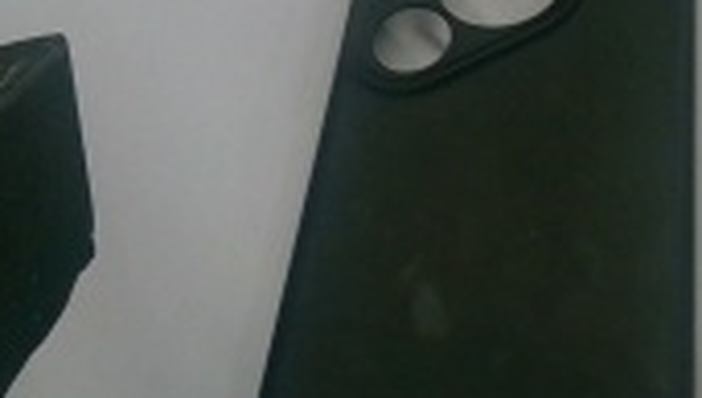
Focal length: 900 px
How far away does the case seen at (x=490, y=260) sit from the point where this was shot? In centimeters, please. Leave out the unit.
16.9
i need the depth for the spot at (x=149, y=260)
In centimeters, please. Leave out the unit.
20.2
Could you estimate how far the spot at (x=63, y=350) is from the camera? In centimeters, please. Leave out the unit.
19.8
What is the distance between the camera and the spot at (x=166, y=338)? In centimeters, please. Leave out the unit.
19.2
